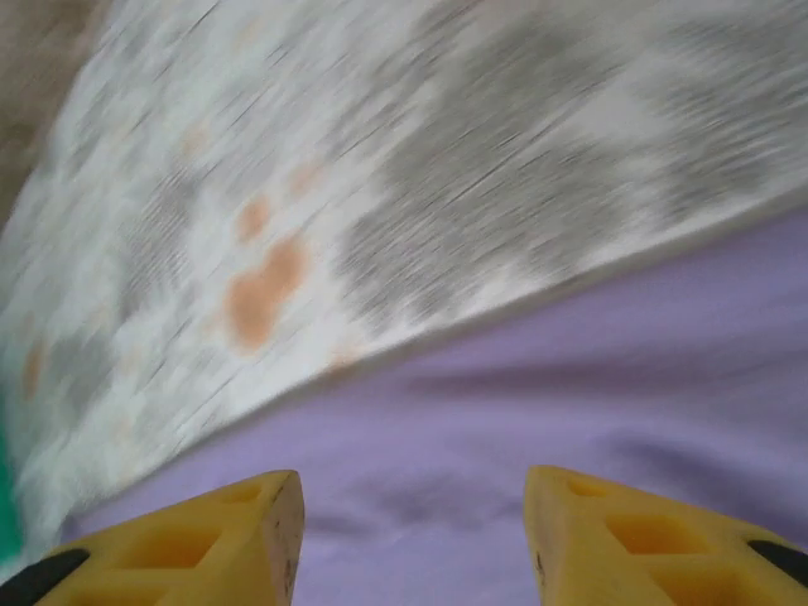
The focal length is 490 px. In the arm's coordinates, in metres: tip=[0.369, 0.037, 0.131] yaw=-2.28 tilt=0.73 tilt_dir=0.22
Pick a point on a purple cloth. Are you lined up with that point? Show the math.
Purple cloth: pixel (660, 381)
Where the gripper would land, going straight down: (589, 386)
Error right in the picture ~ 0.025 m
Error up in the picture ~ 0.003 m
Picture right, in the arm's axes = (cos(yaw), sin(yaw)) = (cos(-2.28), sin(-2.28)) = (-0.651, -0.759)
Picture up, in the arm's axes = (-sin(yaw), cos(yaw)) = (0.759, -0.651)
Move = error right * picture right + error up * picture up = 0.025 * (-0.651, -0.759) + 0.003 * (0.759, -0.651) = (-0.014, -0.021) m
Target = tip + move = (0.369, 0.037) + (-0.014, -0.021) = (0.355, 0.016) m
Distance to move = sqrt((-0.014)**2 + (-0.021)**2) = 0.025 m
Lined up (within 0.02 m)? 0.025 >= 0.02, so no
